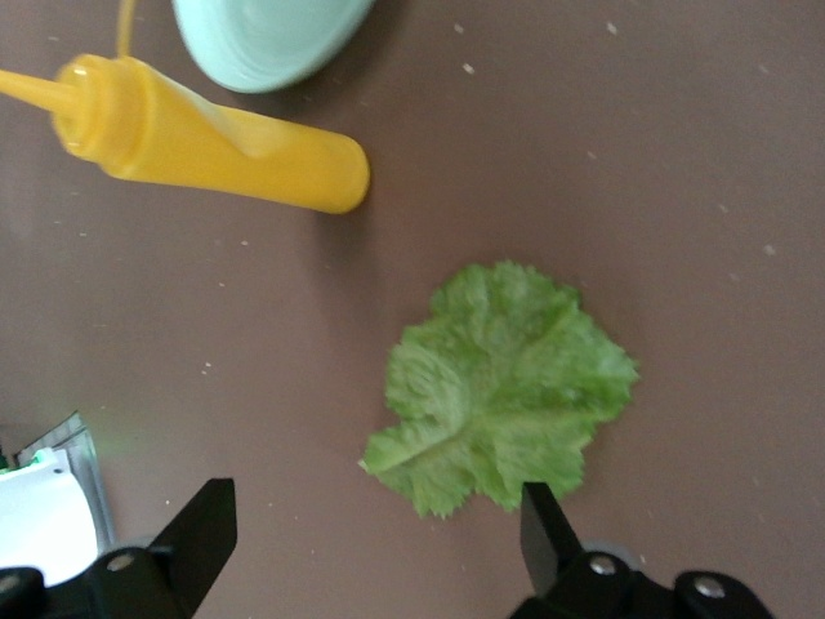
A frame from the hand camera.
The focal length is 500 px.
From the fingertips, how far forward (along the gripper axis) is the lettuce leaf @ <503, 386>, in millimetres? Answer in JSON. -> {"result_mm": 89}
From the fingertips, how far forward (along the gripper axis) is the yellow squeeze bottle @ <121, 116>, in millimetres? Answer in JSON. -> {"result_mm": 36}
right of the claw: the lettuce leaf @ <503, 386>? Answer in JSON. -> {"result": true}
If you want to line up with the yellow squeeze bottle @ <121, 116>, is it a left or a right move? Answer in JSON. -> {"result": "left"}
